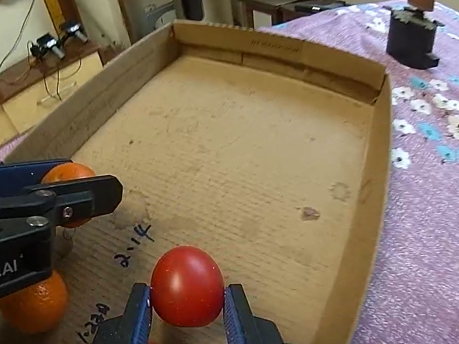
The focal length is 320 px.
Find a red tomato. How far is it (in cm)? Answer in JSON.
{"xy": [186, 280], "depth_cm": 11.3}
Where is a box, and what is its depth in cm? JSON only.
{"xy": [247, 145], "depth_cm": 20.6}
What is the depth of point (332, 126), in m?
0.212
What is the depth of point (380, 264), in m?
0.149
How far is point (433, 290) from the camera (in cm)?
13.1
